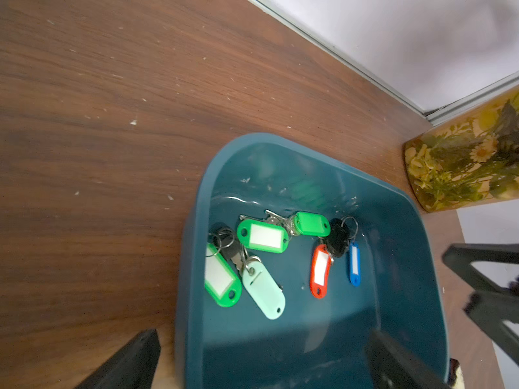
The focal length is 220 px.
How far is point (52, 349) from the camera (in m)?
0.105
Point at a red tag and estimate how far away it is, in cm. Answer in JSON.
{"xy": [321, 261], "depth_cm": 21.9}
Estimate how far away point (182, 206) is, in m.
0.158
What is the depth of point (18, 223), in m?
0.109
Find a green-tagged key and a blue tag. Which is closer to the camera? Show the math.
Green-tagged key: at (265, 237), depth ≈ 18.2 cm
Blue tag: at (354, 249), depth ≈ 25.0 cm
Compare the depths: 18.2 < 25.0
Answer: green-tagged key
